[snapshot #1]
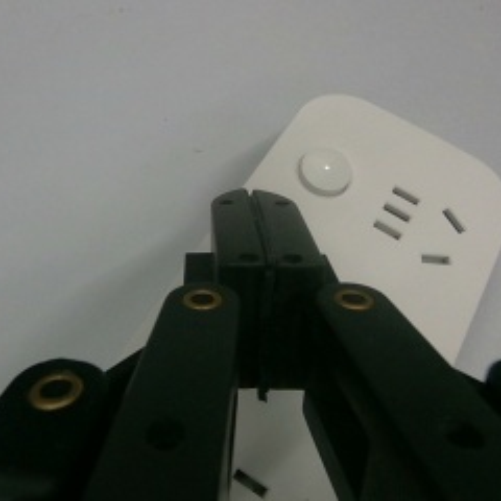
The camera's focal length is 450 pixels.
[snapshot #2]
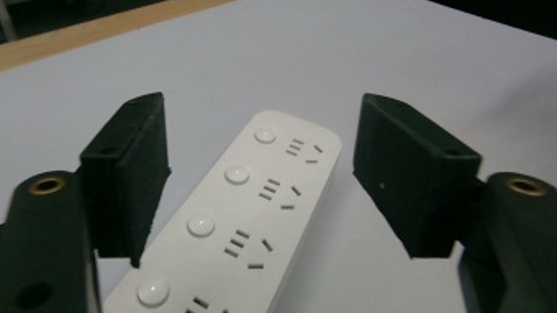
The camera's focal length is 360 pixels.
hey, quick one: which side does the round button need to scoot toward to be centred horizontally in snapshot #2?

right

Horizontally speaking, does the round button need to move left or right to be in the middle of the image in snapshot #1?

left

